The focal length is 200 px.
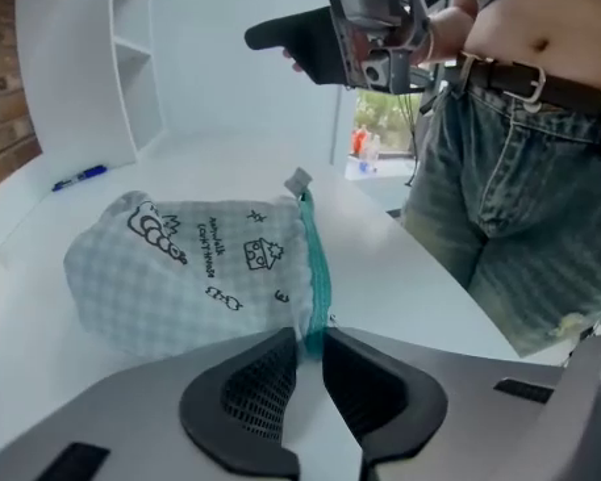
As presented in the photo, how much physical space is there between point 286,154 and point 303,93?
0.578 m

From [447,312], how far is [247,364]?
0.503 ft

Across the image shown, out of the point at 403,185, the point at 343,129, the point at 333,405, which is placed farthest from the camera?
the point at 403,185

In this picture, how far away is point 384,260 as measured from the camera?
0.570 ft

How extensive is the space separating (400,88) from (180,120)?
77.9 cm

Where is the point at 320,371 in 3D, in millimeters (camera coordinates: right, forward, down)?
(12, 112, 82)

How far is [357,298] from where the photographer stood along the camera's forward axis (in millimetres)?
142

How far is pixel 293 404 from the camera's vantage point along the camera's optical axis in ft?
0.292

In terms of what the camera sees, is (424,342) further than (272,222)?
No

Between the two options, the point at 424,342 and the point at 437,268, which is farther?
the point at 437,268

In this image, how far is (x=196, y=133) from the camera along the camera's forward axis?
524mm

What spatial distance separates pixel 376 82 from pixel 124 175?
16.96 inches

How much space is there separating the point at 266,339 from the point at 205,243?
9.2 centimetres

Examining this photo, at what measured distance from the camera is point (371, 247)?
186mm

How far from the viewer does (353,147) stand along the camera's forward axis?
4.312 feet

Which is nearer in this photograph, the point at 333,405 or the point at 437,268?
the point at 333,405

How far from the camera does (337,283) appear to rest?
152 mm

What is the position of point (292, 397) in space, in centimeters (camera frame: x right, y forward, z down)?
(-0.5, 9.1, 8.4)

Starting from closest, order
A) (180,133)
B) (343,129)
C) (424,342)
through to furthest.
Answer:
1. (424,342)
2. (180,133)
3. (343,129)

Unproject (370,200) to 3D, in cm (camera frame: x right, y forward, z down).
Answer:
(9.2, 25.1, -5.3)

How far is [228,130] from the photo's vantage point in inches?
21.43

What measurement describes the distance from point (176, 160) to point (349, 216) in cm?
34.2

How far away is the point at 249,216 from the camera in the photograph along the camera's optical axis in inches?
6.36
